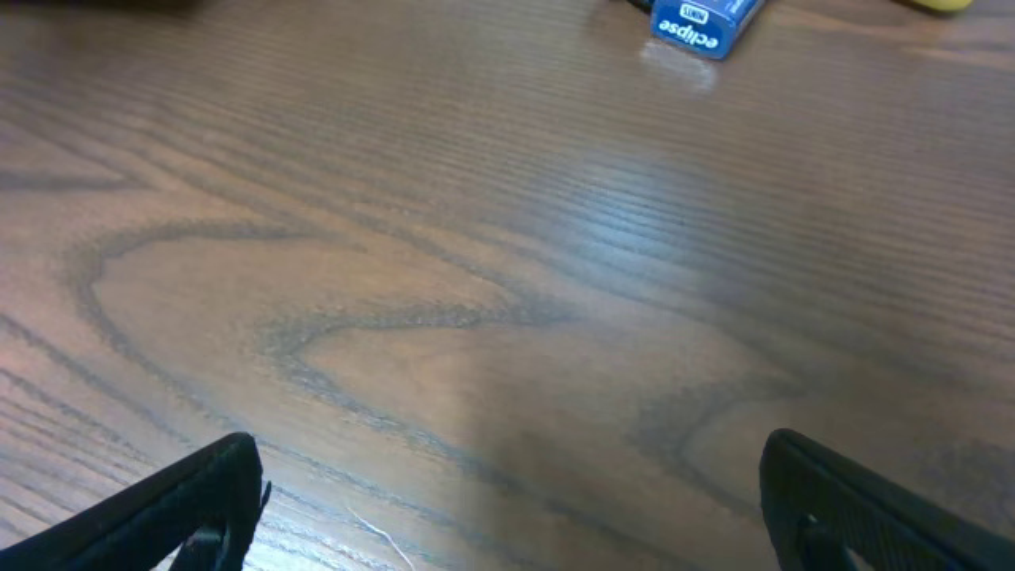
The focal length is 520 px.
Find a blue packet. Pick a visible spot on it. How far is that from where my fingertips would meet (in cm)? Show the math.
Where the fingertips would meet: pixel (501, 472), depth ≈ 9.5 cm
Blue packet: pixel (700, 24), depth ≈ 23.2 cm
Forward = object depth - fingertip depth = 23.2 - 9.5 = 13.7 cm
Right of the fingertips ≈ 9.0 cm
Down from the fingertips ≈ -15.3 cm
Straight-line distance = √(forward² + right² + down²) = √(13.7² + 9.0² + (-15.3)²) = 22.4 cm
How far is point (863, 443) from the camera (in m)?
0.168
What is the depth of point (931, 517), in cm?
6.2
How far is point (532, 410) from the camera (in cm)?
17.8
